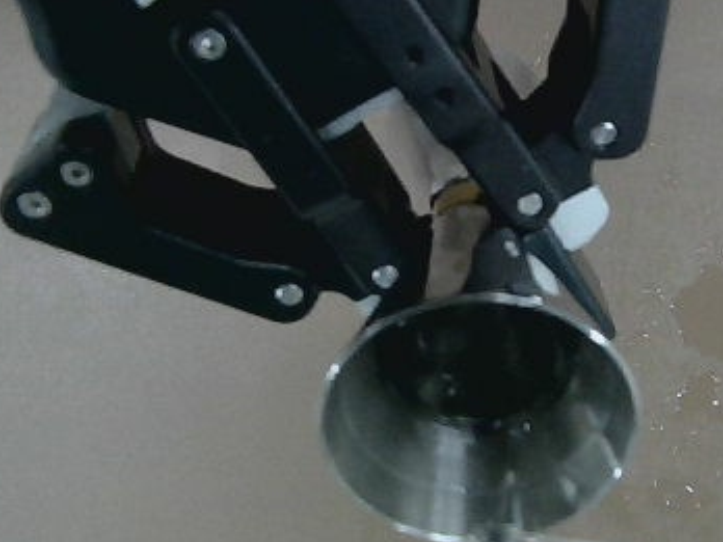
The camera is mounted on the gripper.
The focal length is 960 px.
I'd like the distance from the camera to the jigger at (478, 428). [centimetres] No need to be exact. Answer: 17 centimetres
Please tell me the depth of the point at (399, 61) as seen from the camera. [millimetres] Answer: 151 millimetres
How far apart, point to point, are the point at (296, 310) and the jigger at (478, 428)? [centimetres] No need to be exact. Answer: 4 centimetres
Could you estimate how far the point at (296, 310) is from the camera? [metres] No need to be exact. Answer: 0.19 metres
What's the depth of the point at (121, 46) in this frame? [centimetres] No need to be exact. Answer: 16 centimetres
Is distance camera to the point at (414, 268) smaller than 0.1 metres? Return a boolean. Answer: false
